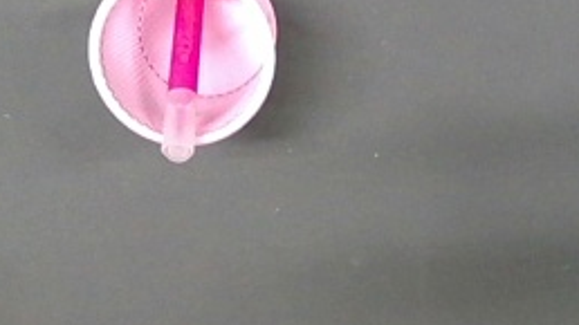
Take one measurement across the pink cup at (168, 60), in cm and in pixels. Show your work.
Real size ~ 9.3 cm
Opposite edges: (102, 93), (271, 9)
Size in pixels = sqrt((271 - 102)**2 + (93 - 9)**2) = 189 px
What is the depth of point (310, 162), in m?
0.54
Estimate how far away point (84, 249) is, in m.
0.55
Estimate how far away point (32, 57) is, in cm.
51.6
